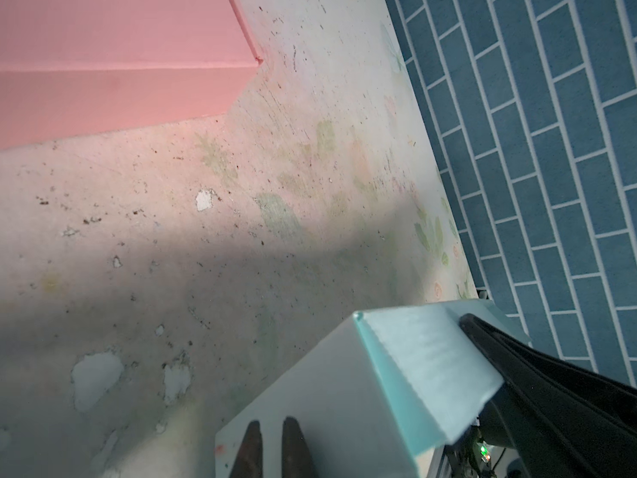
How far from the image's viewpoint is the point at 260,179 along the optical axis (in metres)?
0.21

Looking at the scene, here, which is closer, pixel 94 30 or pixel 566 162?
pixel 94 30

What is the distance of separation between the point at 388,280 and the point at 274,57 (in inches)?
9.30

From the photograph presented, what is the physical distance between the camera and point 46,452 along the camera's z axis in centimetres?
8.4

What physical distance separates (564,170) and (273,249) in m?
0.60

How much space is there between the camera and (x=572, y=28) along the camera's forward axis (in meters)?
0.55

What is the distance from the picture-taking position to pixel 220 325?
0.15 meters

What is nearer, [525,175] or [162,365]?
[162,365]

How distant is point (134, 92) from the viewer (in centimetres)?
11.8

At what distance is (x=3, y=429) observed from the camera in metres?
0.08

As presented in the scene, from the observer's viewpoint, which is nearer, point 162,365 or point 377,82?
point 162,365

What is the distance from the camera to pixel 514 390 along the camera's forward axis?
128 mm

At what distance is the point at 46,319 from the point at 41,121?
2.79 inches

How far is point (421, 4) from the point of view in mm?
632

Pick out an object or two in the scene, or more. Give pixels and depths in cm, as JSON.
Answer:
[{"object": "box panel", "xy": [338, 408], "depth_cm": 8.7}]

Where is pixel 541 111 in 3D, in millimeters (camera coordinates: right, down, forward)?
(368, -197, 584)

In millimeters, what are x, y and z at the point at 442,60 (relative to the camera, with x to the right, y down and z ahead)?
(228, -315, 635)

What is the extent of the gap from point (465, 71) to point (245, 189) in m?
0.59
